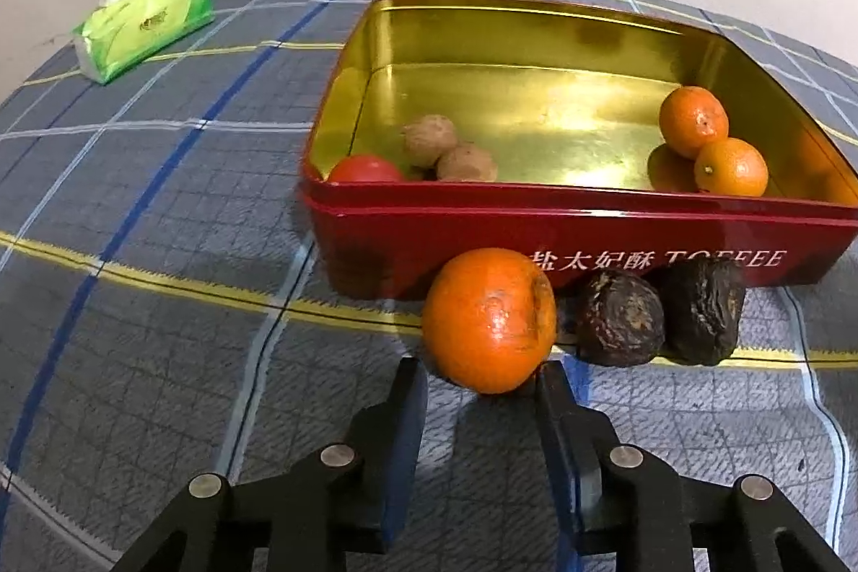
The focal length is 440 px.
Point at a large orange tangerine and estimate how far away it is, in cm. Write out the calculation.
Pixel: (490, 320)
Endpoints: (489, 248), (489, 394)
Span in pixels = 394 − 248 = 146 px
True span ≈ 4.1 cm
Distance = focal length × true span / span in pixels = 440 × 4.1 / 146 = 12.4 cm
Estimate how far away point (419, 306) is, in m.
0.152
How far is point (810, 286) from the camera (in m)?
0.171
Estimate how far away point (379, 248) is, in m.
0.131
